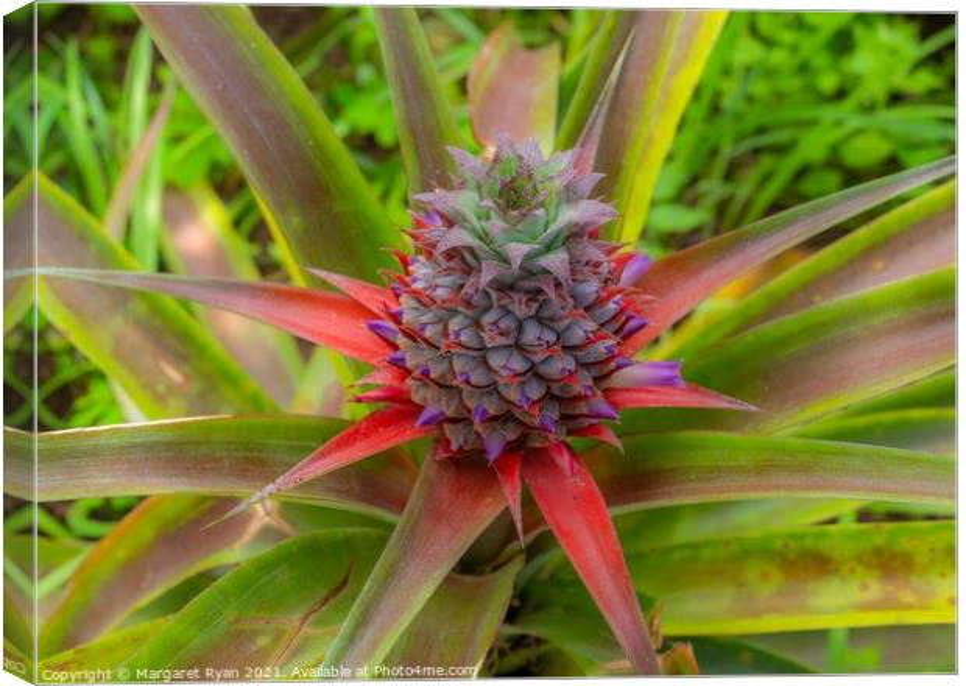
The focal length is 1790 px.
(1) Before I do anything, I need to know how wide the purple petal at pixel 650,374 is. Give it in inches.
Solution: 0.3 in
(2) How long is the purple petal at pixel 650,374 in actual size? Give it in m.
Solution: 0.021 m
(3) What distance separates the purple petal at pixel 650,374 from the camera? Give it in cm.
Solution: 55.9 cm
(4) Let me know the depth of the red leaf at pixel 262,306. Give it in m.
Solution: 0.560 m
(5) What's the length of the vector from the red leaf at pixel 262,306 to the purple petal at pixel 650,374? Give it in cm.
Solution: 12.3 cm
